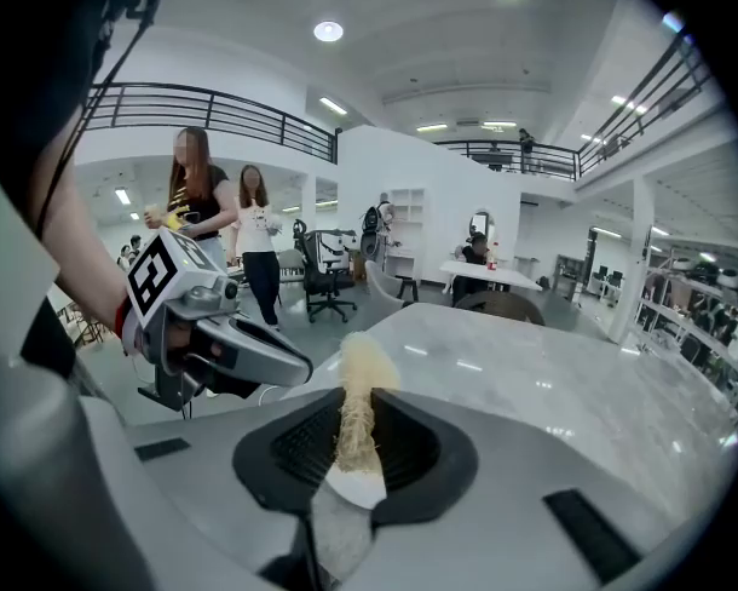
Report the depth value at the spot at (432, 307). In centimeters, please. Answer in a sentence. The z-distance from the camera to the spot at (432, 307) is 59.5 centimeters.
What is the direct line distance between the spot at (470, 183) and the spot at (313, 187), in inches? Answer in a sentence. From the spot at (470, 183) to the spot at (313, 187) it is 120.1 inches.
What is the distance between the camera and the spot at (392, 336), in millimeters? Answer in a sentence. The estimated depth of the spot at (392, 336) from the camera is 414 millimeters.
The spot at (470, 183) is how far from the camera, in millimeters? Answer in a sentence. The distance from the camera to the spot at (470, 183) is 2652 millimeters.
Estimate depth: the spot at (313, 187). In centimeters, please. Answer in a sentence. From the viewpoint of this photo, the spot at (313, 187) is 346.2 centimeters away.
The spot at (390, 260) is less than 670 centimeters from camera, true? yes
